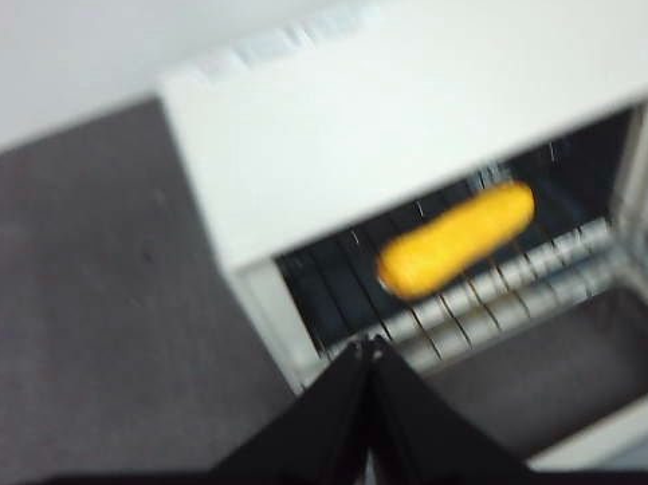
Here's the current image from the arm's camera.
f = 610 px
distance the corn near [455, 240] and point [173, 332]
27.7 centimetres
Give me the range from the camera to the oven near [466, 70].
38.4 centimetres
Estimate how far from the lens point [590, 308] is.
47.9 centimetres
